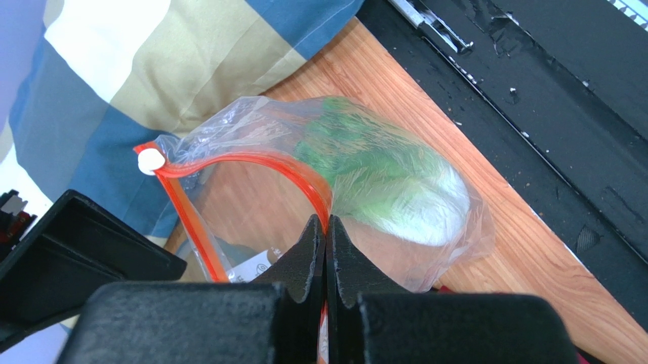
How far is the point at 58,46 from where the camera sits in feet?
1.29

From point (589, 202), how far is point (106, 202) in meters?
0.54

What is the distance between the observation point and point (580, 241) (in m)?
0.30

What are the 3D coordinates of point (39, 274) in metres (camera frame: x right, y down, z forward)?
(-0.134, 0.041, 0.150)

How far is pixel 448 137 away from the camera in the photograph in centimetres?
34.6

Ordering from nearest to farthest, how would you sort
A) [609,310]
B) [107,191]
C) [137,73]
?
[609,310] < [137,73] < [107,191]

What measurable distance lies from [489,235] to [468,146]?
0.304ft

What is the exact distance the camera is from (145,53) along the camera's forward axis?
0.36 m

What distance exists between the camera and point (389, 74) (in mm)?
372

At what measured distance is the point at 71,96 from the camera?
38.9cm

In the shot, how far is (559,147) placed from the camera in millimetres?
298

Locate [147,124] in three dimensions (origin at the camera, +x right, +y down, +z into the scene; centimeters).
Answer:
(-22.0, -7.3, 39.5)

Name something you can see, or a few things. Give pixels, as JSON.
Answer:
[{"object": "white slider", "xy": [151, 161]}, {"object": "red-orange zipper strip", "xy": [251, 159]}]

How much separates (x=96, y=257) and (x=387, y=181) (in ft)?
0.69

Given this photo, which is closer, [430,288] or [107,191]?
[430,288]

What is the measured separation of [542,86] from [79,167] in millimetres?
522

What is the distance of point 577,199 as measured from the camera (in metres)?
0.30

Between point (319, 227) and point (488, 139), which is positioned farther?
point (488, 139)
